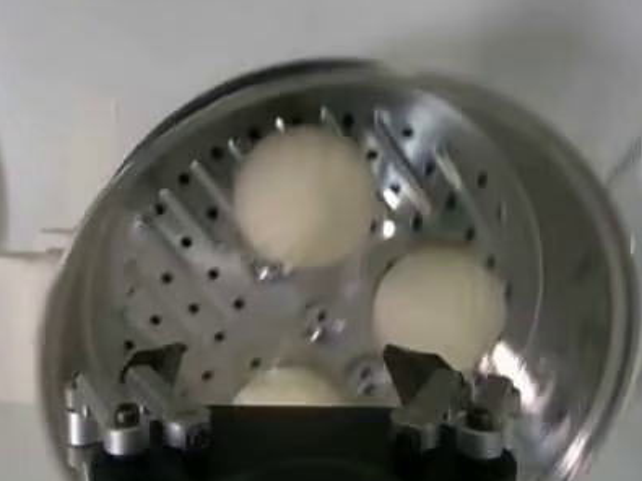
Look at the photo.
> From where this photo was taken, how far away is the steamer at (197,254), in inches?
12.0 inches
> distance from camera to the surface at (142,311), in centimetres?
31.1 centimetres
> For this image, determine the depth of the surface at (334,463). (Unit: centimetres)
14.1 centimetres
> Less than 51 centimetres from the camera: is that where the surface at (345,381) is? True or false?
true
